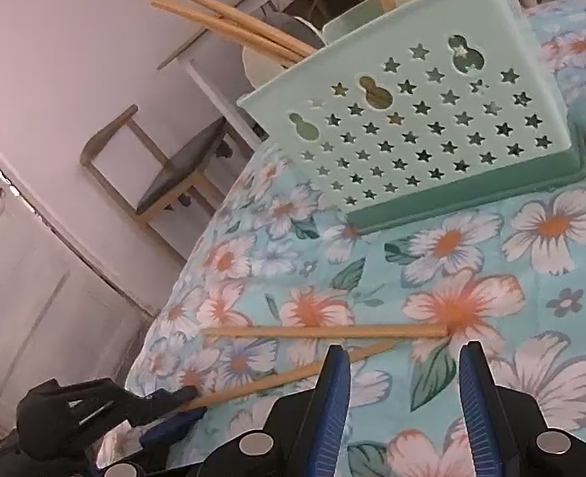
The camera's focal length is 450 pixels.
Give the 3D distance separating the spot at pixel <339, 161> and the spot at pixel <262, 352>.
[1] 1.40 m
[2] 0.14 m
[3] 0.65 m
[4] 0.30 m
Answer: [2] 0.14 m
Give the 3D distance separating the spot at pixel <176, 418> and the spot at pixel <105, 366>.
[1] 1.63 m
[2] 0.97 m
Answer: [1] 1.63 m
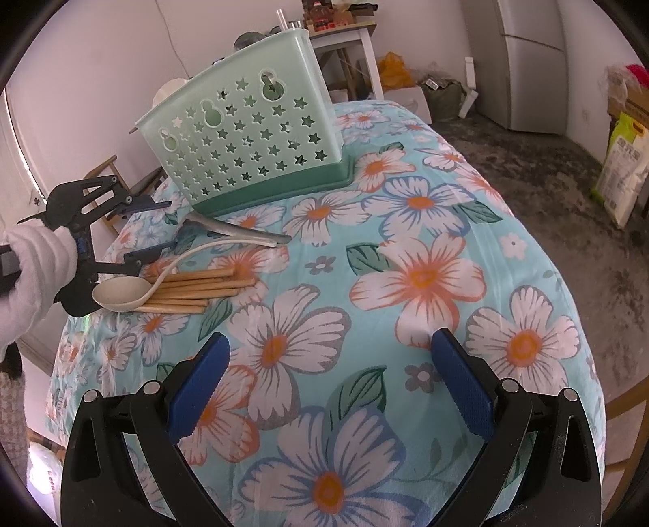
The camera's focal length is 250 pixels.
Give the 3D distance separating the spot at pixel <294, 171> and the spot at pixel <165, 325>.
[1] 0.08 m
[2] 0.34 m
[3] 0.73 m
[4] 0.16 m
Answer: [4] 0.16 m
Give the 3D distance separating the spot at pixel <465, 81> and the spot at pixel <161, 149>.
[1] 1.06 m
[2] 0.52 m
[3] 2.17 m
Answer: [3] 2.17 m
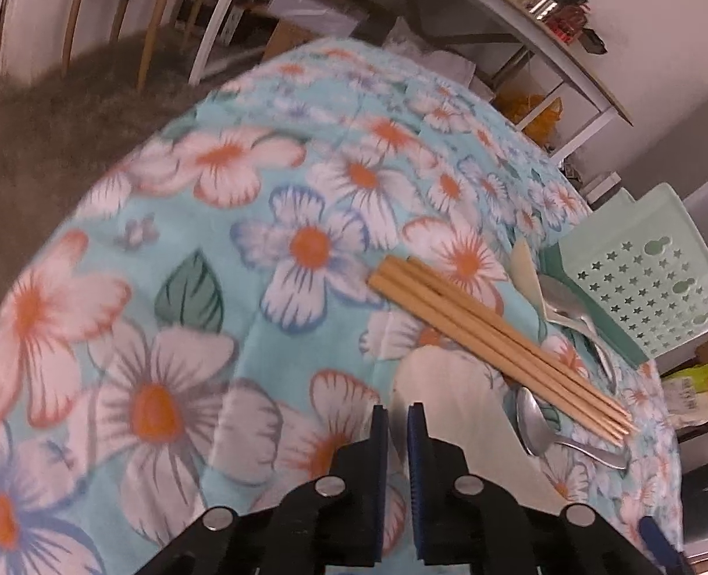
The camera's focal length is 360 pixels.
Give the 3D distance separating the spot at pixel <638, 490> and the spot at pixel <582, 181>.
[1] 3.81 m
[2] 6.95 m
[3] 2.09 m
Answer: [3] 2.09 m
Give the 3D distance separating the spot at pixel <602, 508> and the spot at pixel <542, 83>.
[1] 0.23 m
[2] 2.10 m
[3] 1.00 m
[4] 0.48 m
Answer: [2] 2.10 m
